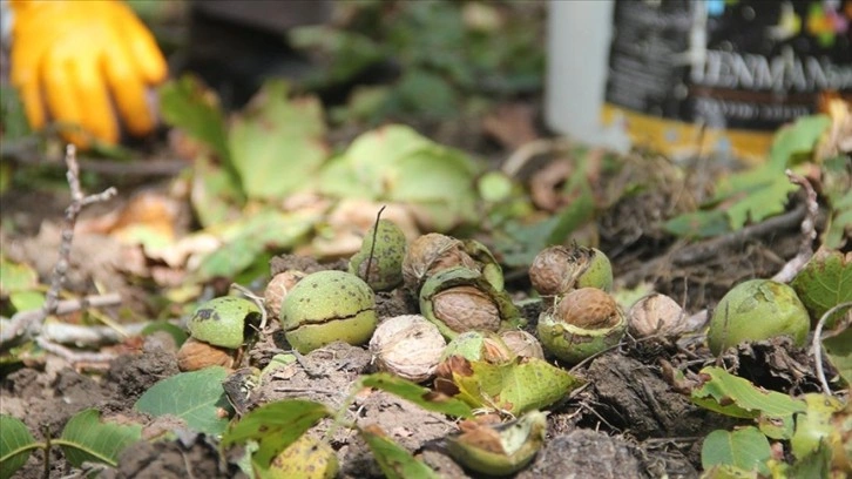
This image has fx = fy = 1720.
Report the longest visible dimension of the walnut shell located at x=569, y=270. Use mm.
39 mm.

Length of the green walnut husk located at x=466, y=303? Use mm.
49 mm.

depth of the walnut shell located at x=569, y=270
Use mm.
817 mm.

